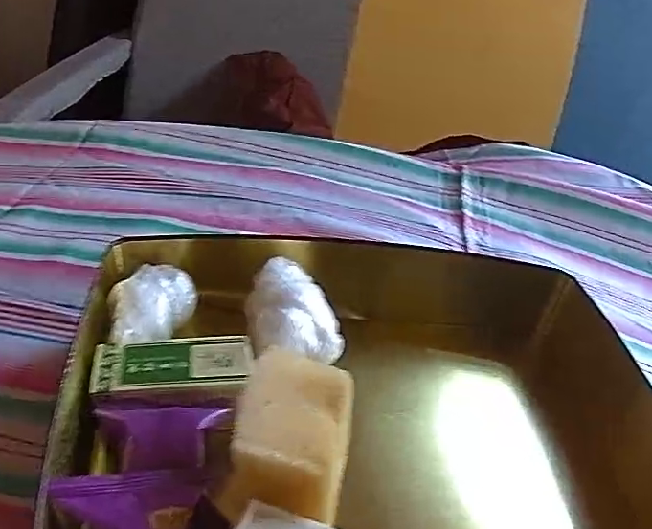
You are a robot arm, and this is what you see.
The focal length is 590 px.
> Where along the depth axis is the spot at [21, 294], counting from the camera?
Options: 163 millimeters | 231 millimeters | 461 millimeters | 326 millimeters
326 millimeters
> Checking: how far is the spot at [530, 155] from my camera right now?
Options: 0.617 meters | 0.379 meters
0.617 meters
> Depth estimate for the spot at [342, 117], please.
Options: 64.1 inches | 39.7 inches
39.7 inches
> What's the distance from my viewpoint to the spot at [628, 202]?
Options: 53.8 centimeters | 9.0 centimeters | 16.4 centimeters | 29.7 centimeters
53.8 centimeters
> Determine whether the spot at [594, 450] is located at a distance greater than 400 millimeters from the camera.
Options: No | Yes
No
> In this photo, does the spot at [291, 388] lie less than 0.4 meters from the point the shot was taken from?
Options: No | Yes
Yes
